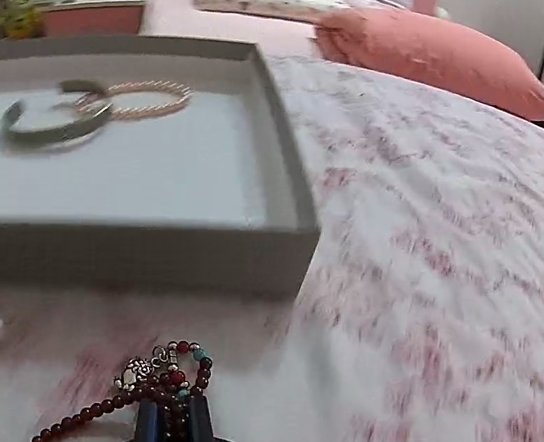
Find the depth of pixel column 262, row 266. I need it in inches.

5.9 inches

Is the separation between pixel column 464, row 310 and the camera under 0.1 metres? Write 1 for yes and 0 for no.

0

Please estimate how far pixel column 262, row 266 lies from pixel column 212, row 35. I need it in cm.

137.3 centimetres

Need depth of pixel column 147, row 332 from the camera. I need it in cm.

14.0 centimetres

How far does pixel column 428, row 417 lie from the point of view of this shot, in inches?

5.4 inches

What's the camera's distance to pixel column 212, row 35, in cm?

135.1 centimetres

